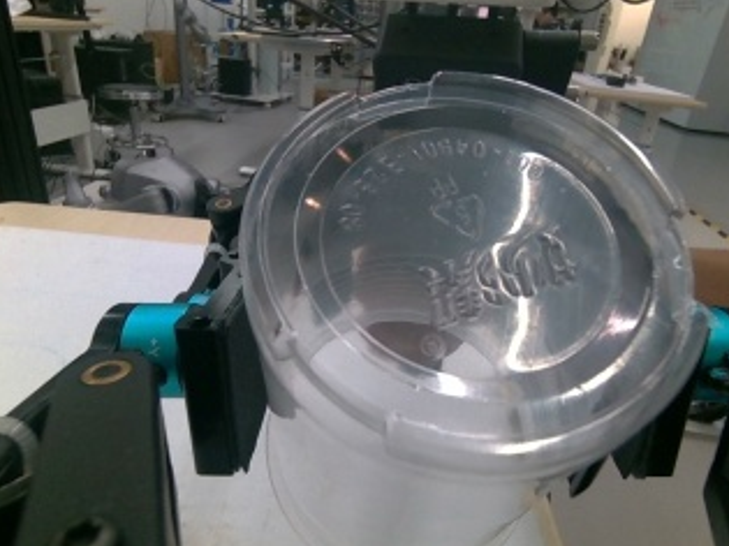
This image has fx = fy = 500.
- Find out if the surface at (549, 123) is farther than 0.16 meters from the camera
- no
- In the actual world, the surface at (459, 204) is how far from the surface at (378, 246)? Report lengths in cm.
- approximately 1.7 centimeters
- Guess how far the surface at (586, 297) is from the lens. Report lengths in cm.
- approximately 8.3 centimeters
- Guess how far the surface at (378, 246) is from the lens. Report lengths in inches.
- approximately 3.5 inches
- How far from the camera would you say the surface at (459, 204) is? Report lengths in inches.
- approximately 3.6 inches
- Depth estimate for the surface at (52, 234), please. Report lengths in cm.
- approximately 55.2 centimeters
